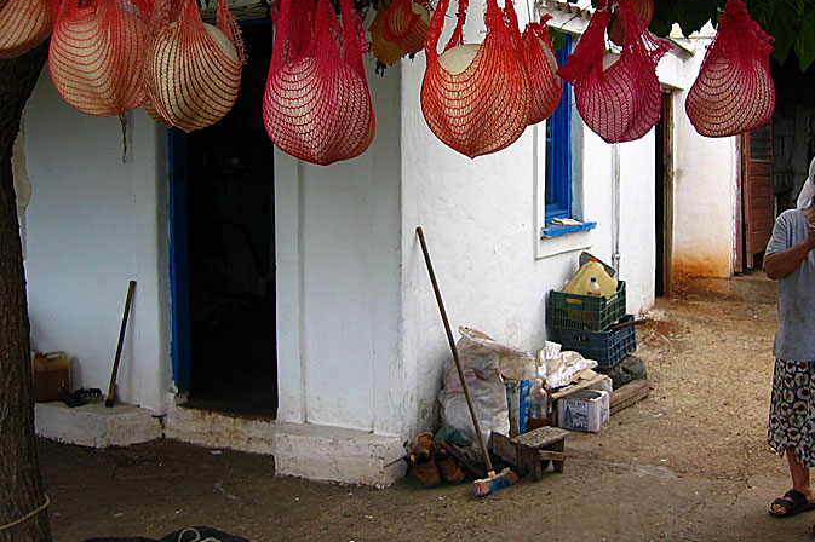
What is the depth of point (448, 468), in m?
5.340
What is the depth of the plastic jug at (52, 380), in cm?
625.0
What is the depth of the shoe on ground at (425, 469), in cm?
524.6
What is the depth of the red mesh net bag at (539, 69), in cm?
269.5
